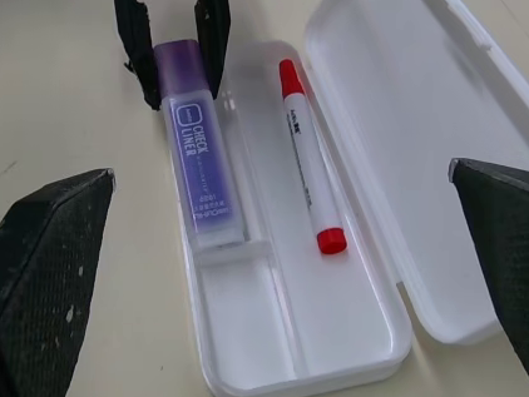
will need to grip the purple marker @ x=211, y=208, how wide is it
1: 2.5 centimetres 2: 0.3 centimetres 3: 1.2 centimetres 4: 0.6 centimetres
1

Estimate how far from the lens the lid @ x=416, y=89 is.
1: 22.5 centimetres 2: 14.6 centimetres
1

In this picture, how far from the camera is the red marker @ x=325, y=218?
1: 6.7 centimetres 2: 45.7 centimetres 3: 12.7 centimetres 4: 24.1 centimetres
4

